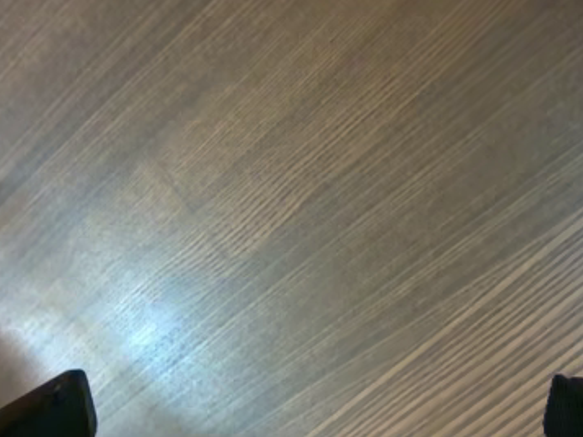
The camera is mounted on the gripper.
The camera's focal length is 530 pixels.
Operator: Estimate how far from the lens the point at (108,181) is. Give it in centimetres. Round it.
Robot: 38cm
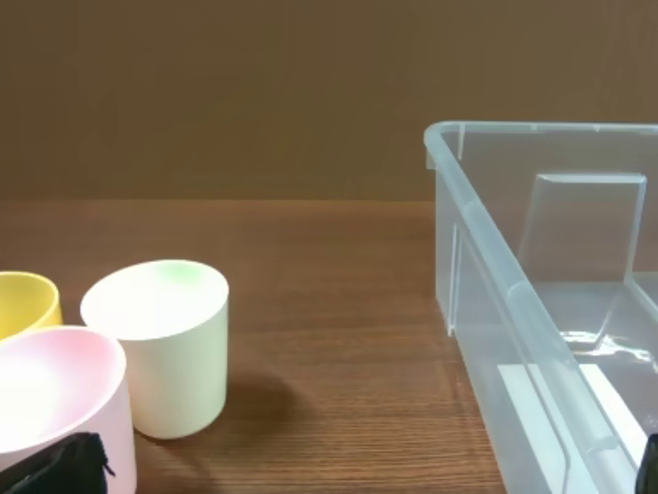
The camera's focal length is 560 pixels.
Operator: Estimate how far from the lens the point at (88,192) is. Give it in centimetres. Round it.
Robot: 63cm
